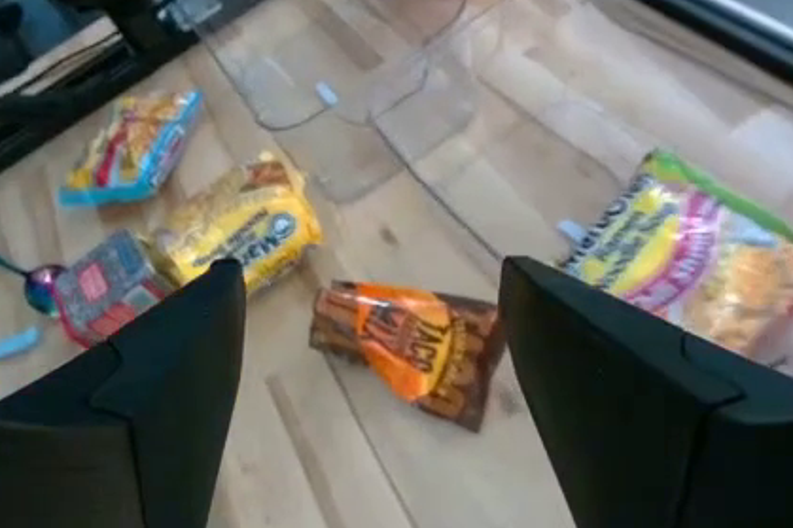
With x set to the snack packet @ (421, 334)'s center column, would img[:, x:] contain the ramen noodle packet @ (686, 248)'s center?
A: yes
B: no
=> A: yes
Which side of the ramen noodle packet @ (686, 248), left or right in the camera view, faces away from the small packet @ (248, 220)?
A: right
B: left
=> A: right
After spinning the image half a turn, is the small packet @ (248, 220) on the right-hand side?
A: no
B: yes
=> B: yes
